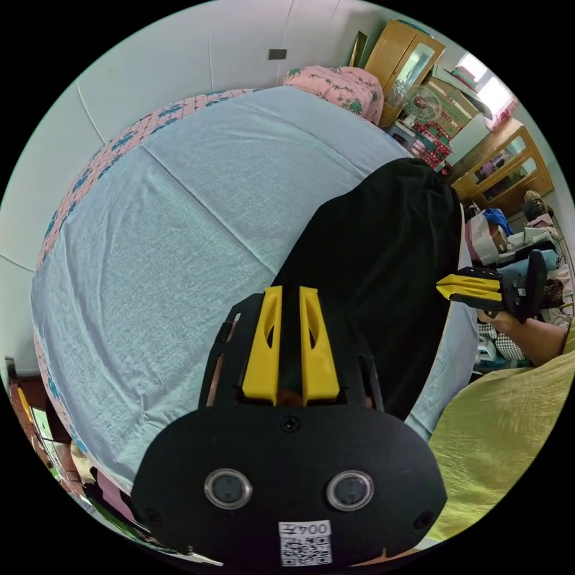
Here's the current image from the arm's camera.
Operator: How far is the spot at pixel 193,253 located from the spot at pixel 395,233 (cm)? Roughly is fine. Reply in plain English.
Robot: Measured point to point, the spot at pixel 193,253 and the spot at pixel 395,233 are 34 centimeters apart.
Operator: Guess how far the spot at pixel 185,284 is from the lens. Use cm. Roughly is fine. Reply in plain English.
Robot: Measured from the camera, the spot at pixel 185,284 is 22 centimeters away.
Operator: Find the distance between the spot at pixel 395,233 and the camera. Use cm. Roughly is fine. Reply in plain English.
Robot: In camera coordinates, the spot at pixel 395,233 has a depth of 25 centimeters.
Operator: Estimate the camera's range to the spot at pixel 153,278. Use cm. Roughly is fine. Reply in plain English.
Robot: The estimated depth of the spot at pixel 153,278 from the camera is 21 centimeters.
Operator: Compute the depth of the spot at pixel 193,253 in camera coordinates. Use cm. Roughly is fine. Reply in plain English.
Robot: The z-distance from the camera to the spot at pixel 193,253 is 23 centimeters.
Operator: What distance separates the spot at pixel 418,265 from the camera (cm)? Roughly is fine. Reply in plain English.
Robot: The z-distance from the camera to the spot at pixel 418,265 is 25 centimeters.
Operator: camera to the spot at pixel 301,163 distance pls
Use cm. Roughly is fine. Reply in plain English.
Robot: Measured from the camera, the spot at pixel 301,163 is 28 centimeters away.
Operator: What's the distance to the spot at pixel 165,185 from the camera position (cm)? Roughly is fine. Reply in plain English.
Robot: Measured from the camera, the spot at pixel 165,185 is 23 centimeters away.
